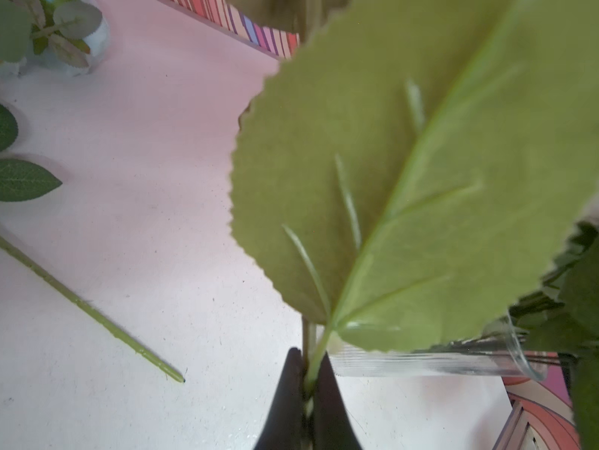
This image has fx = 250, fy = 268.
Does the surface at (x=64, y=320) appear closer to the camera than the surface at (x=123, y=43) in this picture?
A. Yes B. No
A
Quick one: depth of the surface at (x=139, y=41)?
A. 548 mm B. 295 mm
B
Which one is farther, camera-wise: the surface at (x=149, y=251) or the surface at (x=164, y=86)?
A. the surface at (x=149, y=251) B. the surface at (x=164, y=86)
B
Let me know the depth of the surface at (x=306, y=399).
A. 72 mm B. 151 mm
A
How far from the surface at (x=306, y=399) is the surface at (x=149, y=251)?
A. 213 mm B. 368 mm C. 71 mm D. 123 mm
A
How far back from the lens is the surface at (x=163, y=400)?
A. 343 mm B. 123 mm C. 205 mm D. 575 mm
C
